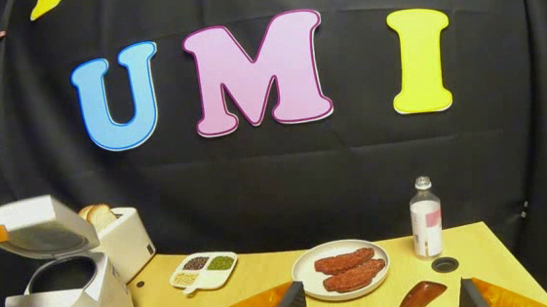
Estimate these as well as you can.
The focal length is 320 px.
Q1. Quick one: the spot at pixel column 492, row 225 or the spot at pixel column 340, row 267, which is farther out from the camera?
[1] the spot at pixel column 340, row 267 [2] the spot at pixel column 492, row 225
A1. [2]

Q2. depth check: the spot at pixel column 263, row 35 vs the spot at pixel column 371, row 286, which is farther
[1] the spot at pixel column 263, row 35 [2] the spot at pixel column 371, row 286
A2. [1]

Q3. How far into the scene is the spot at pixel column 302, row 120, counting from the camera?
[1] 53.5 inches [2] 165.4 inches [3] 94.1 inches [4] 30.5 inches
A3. [4]

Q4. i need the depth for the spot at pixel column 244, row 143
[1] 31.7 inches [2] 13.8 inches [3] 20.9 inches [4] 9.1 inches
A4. [1]

